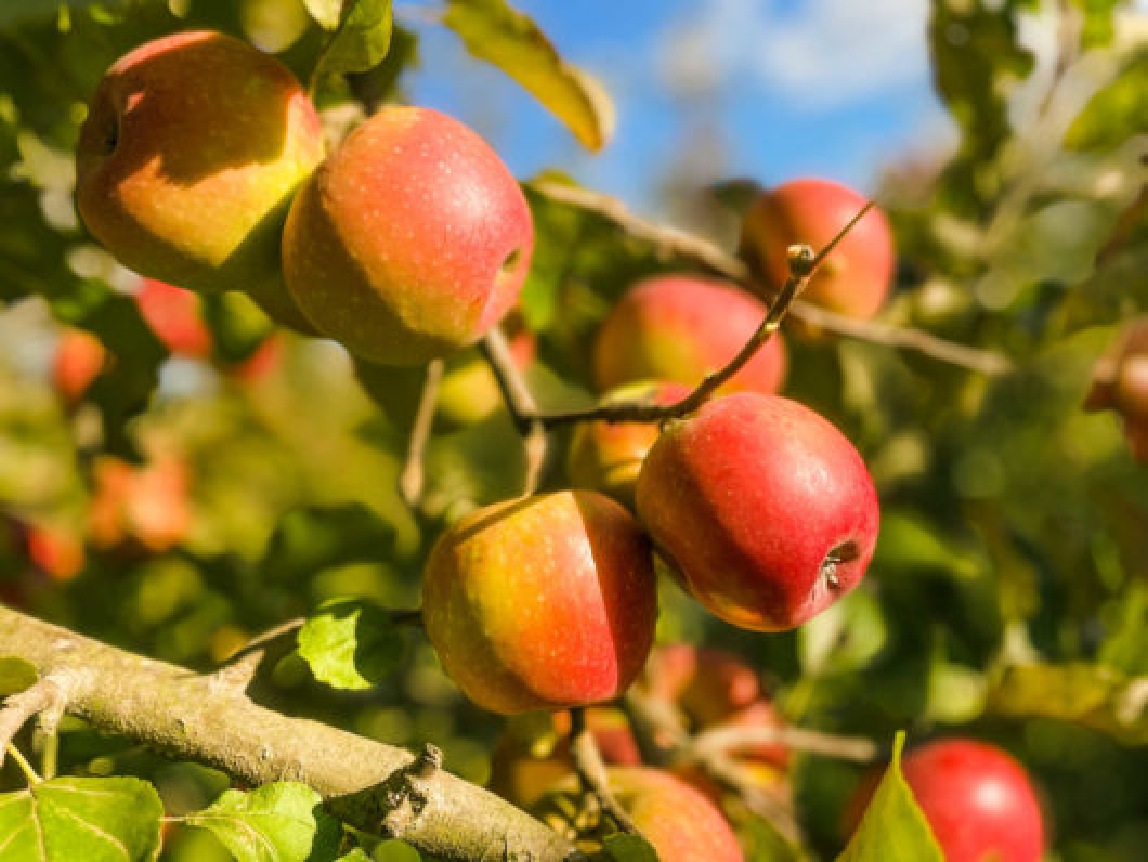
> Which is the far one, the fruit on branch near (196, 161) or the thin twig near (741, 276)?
thin twig
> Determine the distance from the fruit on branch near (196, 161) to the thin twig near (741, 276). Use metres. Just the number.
0.242
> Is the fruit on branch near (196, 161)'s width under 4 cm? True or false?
false
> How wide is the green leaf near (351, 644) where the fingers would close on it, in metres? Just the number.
0.029
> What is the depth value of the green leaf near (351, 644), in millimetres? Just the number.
496
